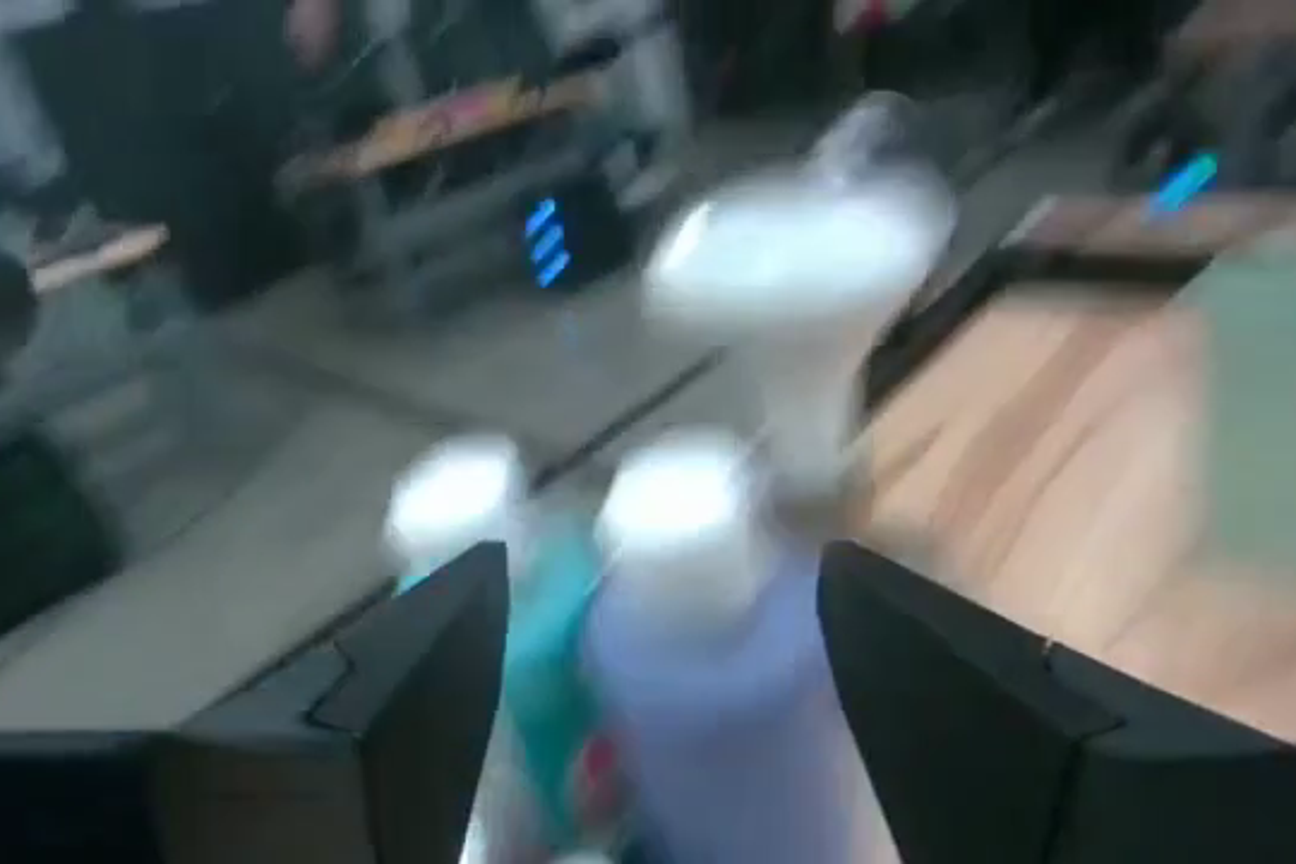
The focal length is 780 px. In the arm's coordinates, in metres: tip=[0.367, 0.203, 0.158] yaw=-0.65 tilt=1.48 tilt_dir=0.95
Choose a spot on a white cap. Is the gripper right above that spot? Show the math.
White cap: pixel (680, 531)
Where the gripper would land: (725, 770)
Offset right in the picture ≈ 0.001 m
Offset up in the picture ≈ 0.020 m
Picture right, in the arm's axes = (cos(yaw), sin(yaw)) = (cos(-0.65), sin(-0.65)) = (0.796, -0.605)
Picture up, in the arm's axes = (-sin(yaw), cos(yaw)) = (0.605, 0.796)
Move = offset right × picture right + offset up × picture up = 0.001 × (0.796, -0.605) + 0.020 × (0.605, 0.796) = (0.013, 0.015) m
New position = tip + move = (0.367, 0.203) + (0.013, 0.015) = (0.380, 0.218) m
Length of the move = √(0.013² + 0.015²) = 0.01985 m
Lined up (within 0.02 m)? 0.01985 < 0.02, so yes
